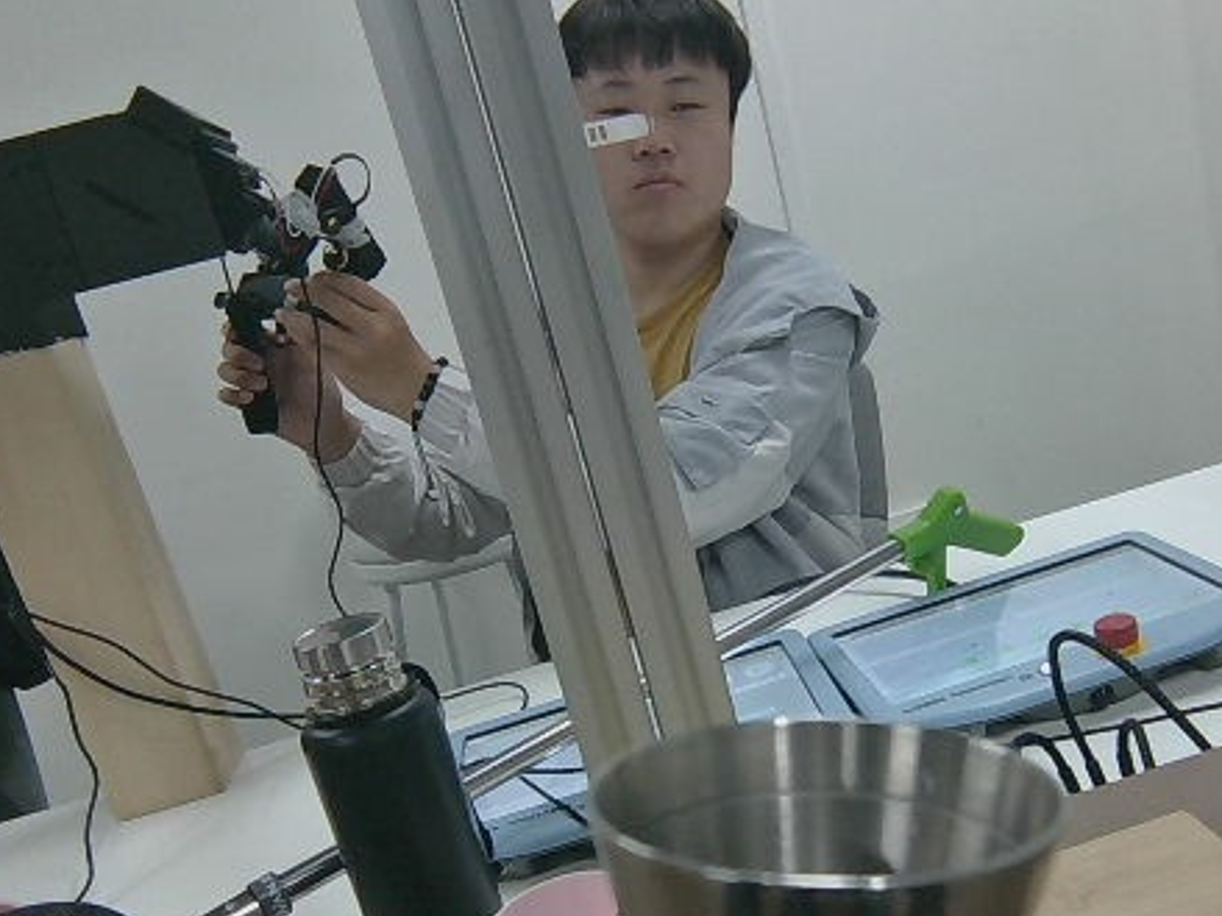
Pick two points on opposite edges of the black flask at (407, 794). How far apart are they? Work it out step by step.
Actual span ~ 6.7 cm
Endpoints: (329, 821), (459, 778)
Span in pixels = sqrt((459 - 329)**2 + (821 - 778)**2) = 137 px
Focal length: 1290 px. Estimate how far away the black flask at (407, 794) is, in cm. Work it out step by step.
Distance = focal length * actual span / span in pixels = 1290 * 6.7 / 137 = 63.1 cm
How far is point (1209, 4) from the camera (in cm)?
240.4
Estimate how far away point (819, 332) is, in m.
1.27
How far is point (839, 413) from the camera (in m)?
1.29
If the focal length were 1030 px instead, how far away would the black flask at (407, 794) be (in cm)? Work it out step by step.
Distance = focal length * actual span / span in pixels = 1030 * 6.7 / 137 = 50.4 cm
